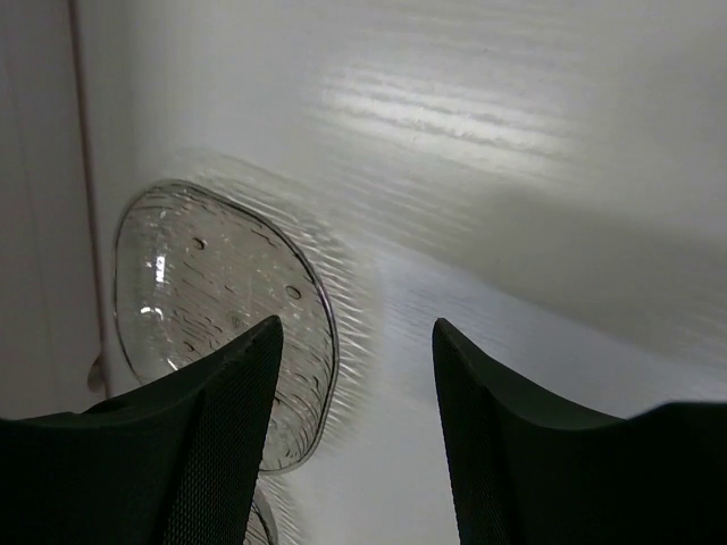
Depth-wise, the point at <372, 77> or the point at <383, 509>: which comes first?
The point at <372, 77>.
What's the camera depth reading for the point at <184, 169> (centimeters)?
22.1 cm.
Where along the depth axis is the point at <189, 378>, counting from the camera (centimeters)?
9.1 cm.
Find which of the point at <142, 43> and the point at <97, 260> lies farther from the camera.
The point at <97, 260>.
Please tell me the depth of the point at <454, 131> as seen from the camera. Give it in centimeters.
15.6 cm.
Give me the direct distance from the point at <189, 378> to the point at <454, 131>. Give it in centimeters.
11.7 cm.
